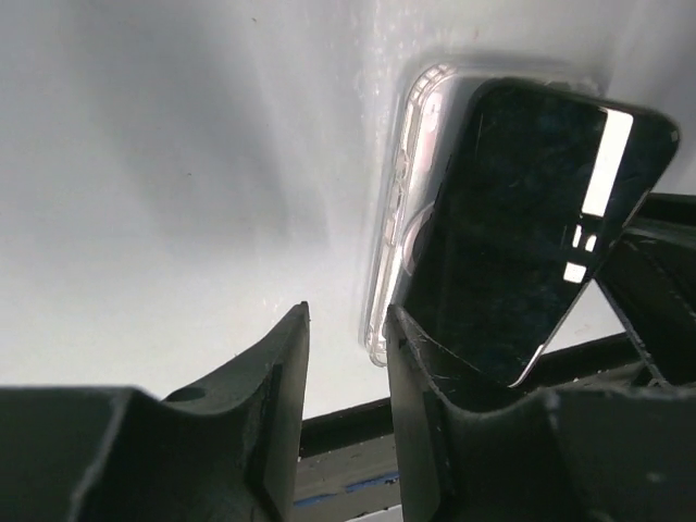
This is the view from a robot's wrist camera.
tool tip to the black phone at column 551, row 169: 4 inches
